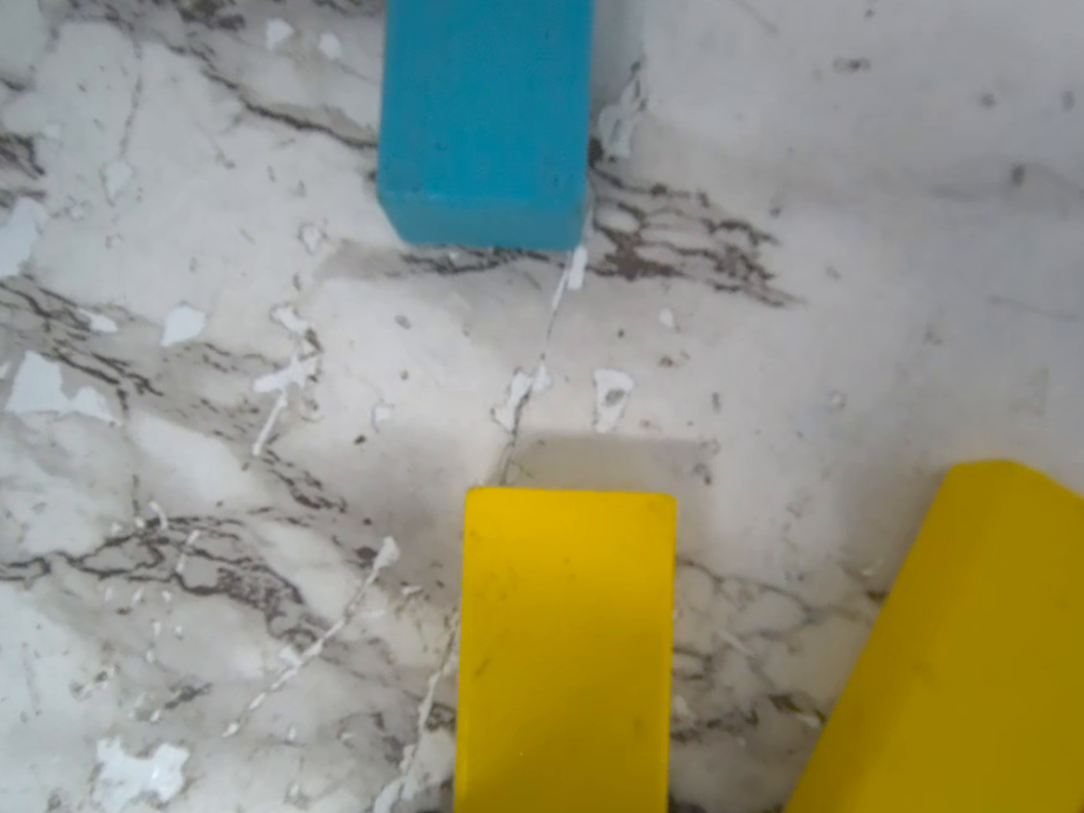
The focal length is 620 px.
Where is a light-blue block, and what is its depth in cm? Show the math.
Position in the image: (489, 6)
Edge pixels: (383, 88), (589, 96)
Apparent span = √((589 - 383)² + (96 - 88)²) = 206 px
Actual span ≈ 2.9 cm
Depth = focal length · actual span / apparent span = 620 · 2.9 / 206 = 8.7 cm
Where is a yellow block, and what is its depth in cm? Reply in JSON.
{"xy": [1034, 598], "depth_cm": 8.7}
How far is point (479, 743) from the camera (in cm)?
8.2
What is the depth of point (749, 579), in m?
0.10
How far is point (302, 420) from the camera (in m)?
0.10
